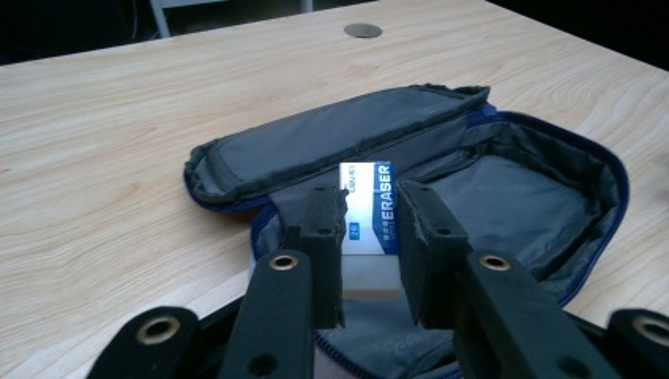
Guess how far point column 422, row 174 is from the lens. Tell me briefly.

The camera depth at point column 422, row 174 is 23.9 cm.

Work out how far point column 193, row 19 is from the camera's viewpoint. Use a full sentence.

Point column 193, row 19 has a depth from the camera of 158.4 cm.

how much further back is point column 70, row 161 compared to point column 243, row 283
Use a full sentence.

The depth gap between point column 243, row 283 and the farther point column 70, row 161 is 6.0 cm.

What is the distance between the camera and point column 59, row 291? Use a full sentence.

Relative to the camera, point column 59, row 291 sits at a depth of 18.1 cm.

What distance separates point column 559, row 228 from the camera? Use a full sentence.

From where the picture was taken, point column 559, row 228 is about 20.2 cm away.

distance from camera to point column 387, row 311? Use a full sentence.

Point column 387, row 311 has a depth from the camera of 17.4 cm.

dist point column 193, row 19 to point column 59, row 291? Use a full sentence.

In the real scene, point column 193, row 19 and point column 59, row 291 are separated by 171.6 cm, point to point.

